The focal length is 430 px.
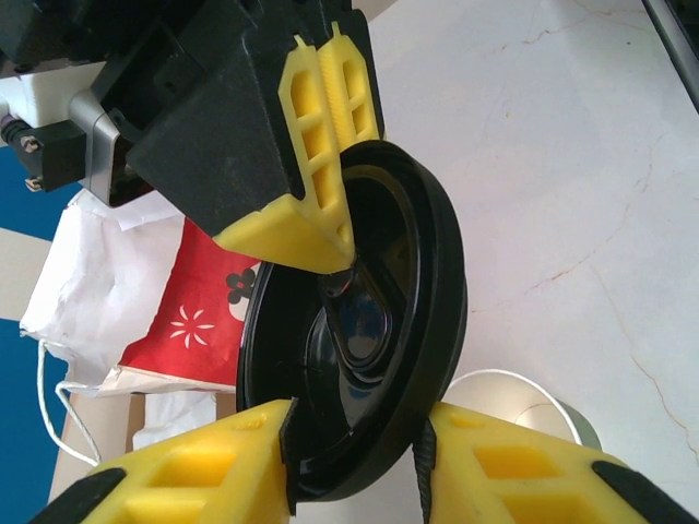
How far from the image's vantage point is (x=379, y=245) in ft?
0.396

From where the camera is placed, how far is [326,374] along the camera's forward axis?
0.138 m

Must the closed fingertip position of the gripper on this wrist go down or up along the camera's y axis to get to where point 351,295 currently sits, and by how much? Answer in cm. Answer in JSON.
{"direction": "up", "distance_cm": 2.5}

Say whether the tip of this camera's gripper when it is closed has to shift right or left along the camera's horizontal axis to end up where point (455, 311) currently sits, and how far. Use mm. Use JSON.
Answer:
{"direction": "right", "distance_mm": 19}

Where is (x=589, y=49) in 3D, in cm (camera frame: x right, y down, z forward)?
(21.0, -18.6, 37.2)

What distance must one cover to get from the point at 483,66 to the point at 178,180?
0.420m

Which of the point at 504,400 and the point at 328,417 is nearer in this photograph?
the point at 328,417

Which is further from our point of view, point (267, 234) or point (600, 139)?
point (600, 139)

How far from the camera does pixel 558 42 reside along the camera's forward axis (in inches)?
15.54

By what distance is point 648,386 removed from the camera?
0.914 ft

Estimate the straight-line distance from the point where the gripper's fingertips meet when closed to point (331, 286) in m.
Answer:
0.050

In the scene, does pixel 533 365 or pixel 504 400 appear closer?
pixel 504 400

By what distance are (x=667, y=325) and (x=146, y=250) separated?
0.413 metres

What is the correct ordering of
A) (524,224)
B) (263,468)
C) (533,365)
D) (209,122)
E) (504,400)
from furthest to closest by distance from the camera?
(524,224)
(533,365)
(504,400)
(209,122)
(263,468)

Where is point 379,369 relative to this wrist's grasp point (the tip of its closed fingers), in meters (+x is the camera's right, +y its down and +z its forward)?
(0.006, -0.007, 0.017)

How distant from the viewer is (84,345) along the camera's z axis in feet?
1.163

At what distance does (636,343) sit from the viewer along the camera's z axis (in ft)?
0.951

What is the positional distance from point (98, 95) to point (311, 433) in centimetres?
11.2

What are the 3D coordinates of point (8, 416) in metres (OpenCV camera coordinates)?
(-0.426, 0.193, 0.530)

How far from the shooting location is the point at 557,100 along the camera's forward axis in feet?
1.243

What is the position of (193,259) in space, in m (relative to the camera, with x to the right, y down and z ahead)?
(-0.083, -0.001, 0.227)

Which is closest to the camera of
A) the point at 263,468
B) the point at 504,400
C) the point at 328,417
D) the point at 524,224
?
the point at 263,468

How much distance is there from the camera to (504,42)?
43.7 centimetres

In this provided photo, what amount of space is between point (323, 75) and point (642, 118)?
0.320 metres

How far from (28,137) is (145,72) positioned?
0.210 ft

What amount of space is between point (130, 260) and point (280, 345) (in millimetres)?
305

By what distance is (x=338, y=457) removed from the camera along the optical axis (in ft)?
0.291
